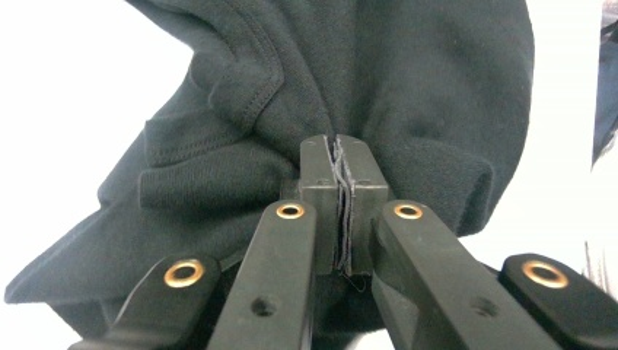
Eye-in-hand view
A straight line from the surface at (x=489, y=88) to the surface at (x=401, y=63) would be 0.039 m long.
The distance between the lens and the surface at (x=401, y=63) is 0.144 m.
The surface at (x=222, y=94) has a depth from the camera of 0.125 m.
